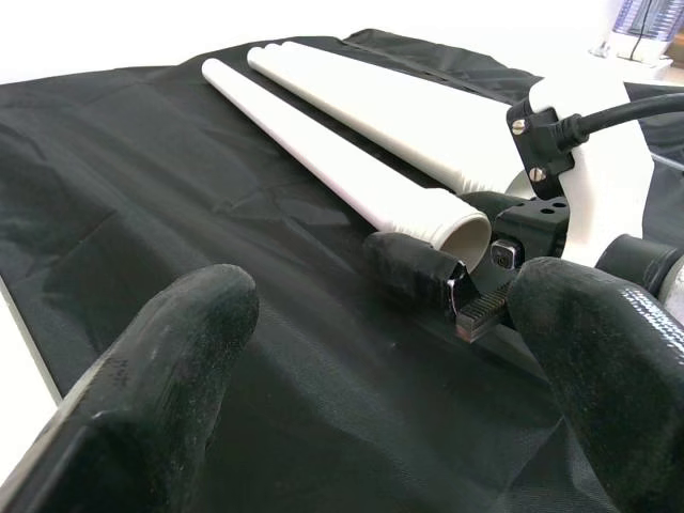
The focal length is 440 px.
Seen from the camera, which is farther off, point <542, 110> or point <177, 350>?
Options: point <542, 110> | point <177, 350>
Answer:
point <542, 110>
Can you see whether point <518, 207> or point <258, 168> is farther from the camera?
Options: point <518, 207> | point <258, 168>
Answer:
point <258, 168>
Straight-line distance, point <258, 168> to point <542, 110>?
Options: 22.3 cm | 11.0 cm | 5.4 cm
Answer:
22.3 cm
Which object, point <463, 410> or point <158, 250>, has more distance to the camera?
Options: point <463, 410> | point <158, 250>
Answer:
point <158, 250>
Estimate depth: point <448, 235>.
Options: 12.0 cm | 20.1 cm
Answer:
20.1 cm
